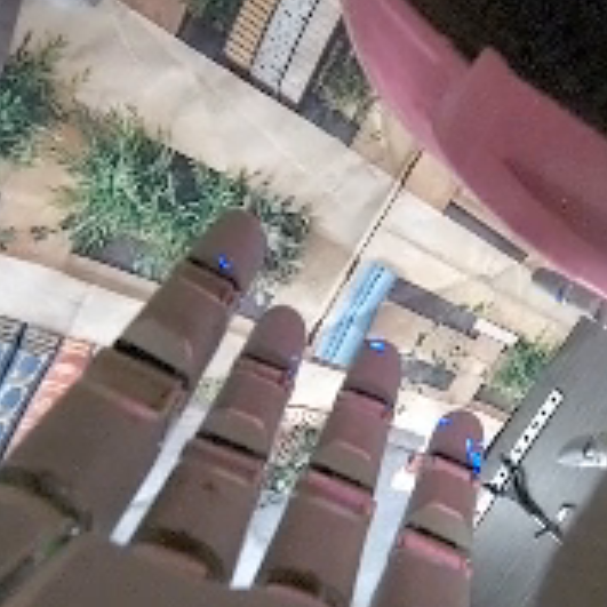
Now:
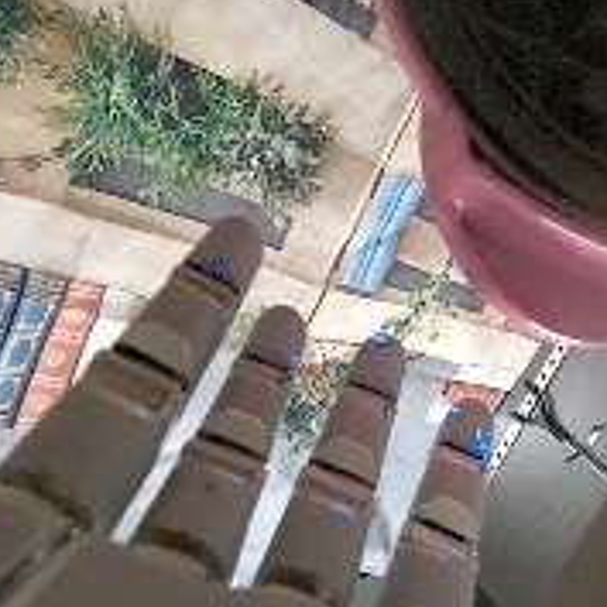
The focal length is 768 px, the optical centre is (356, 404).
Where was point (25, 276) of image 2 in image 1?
[23, 330]
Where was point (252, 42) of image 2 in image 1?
[244, 143]
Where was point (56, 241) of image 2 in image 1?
[54, 302]
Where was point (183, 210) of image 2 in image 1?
hidden
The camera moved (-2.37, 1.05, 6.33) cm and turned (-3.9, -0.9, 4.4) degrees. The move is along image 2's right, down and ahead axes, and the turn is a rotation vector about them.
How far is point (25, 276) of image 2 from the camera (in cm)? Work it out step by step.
Match in image 1: (23, 330)
Lens distortion: small, but non-square pixels can throw off triangulation
Depth ≈ 59.9 cm
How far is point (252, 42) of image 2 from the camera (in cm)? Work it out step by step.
Match in image 1: (244, 143)
Lens distortion: small, but non-square pixels can throw off triangulation
Depth ≈ 60.1 cm
